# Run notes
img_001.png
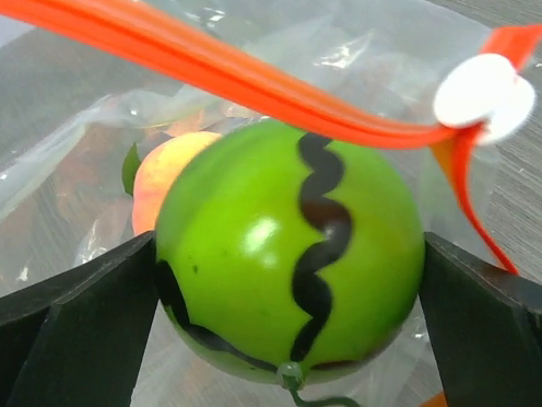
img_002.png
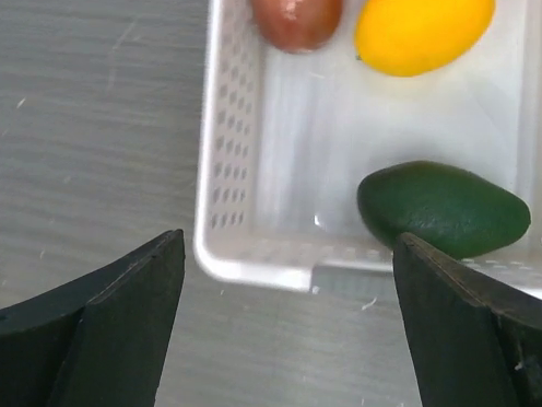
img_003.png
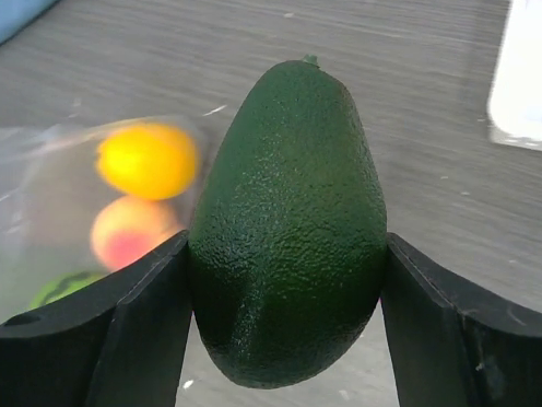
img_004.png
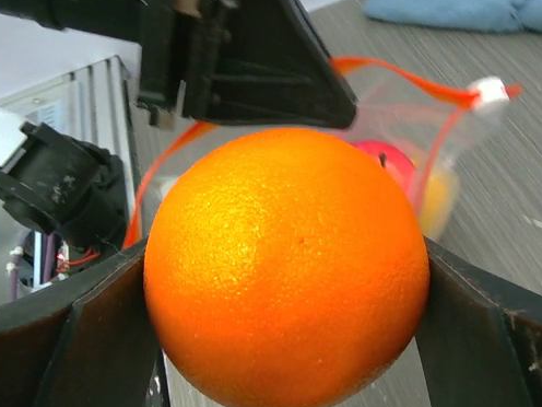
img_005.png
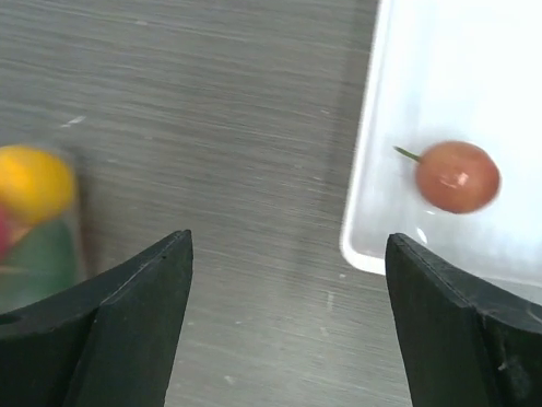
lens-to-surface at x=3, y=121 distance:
45.6cm
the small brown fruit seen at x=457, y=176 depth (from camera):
32.1cm
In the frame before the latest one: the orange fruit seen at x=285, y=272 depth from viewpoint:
9.2cm
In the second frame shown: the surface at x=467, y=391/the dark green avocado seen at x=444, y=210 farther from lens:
The dark green avocado seen at x=444, y=210
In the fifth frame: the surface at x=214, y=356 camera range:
39.4cm
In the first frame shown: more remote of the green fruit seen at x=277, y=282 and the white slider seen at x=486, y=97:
The green fruit
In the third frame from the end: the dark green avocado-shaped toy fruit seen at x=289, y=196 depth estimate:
11.2cm
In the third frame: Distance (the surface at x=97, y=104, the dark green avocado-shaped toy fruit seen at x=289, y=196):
45.7cm
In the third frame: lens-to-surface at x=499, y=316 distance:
7.4cm
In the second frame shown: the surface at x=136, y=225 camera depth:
33.4cm
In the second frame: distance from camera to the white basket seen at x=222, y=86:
24.3cm
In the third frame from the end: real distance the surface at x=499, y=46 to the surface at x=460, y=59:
3.3cm
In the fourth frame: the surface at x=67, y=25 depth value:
16.2cm
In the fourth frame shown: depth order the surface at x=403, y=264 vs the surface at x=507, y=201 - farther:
The surface at x=507, y=201
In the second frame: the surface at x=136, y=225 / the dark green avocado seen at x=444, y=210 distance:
22.4cm
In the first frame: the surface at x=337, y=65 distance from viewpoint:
36.4cm
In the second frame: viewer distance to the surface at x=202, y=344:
32.4cm
